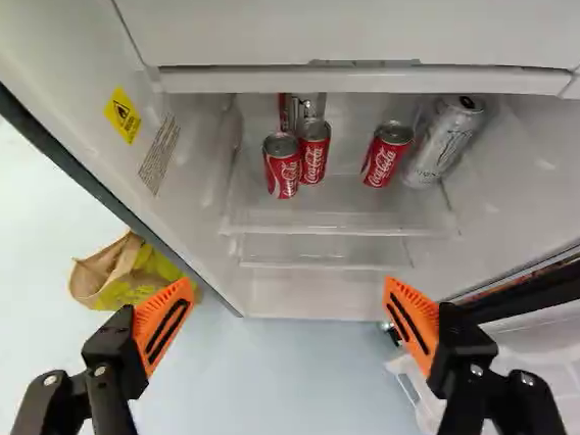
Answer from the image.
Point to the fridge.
(327,299)
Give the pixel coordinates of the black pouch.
There isn't a black pouch in this view.
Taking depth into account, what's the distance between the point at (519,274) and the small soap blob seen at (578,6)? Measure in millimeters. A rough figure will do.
I don't see a small soap blob.
